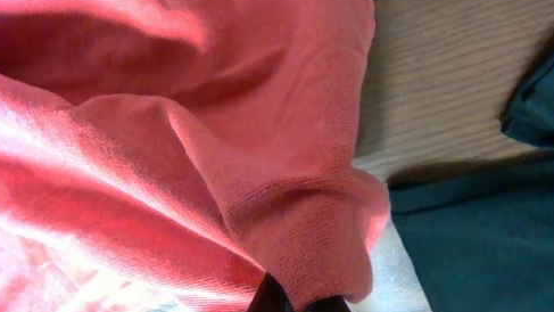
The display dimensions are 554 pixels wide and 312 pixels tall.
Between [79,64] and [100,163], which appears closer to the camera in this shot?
[100,163]

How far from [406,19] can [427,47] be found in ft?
0.058

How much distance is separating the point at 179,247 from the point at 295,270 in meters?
0.113

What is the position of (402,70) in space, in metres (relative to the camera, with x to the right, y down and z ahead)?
(0.065, -0.045, 0.189)

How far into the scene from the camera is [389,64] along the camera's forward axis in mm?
188

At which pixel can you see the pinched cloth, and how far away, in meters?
(309, 254), 0.086 meters

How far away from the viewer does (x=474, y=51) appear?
0.602 ft

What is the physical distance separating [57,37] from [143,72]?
49mm

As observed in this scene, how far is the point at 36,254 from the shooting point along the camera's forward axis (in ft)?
0.790

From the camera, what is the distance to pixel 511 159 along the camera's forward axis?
202 mm

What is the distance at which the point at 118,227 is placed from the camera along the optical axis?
7.70 inches

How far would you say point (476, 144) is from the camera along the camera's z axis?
0.657 ft

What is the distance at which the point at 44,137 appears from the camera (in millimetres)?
185

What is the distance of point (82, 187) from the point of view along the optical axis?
206 millimetres

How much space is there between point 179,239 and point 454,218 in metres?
0.149

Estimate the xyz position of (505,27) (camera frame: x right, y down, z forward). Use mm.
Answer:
(116, -65, 178)

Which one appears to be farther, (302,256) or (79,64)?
(79,64)

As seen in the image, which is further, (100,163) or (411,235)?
(411,235)
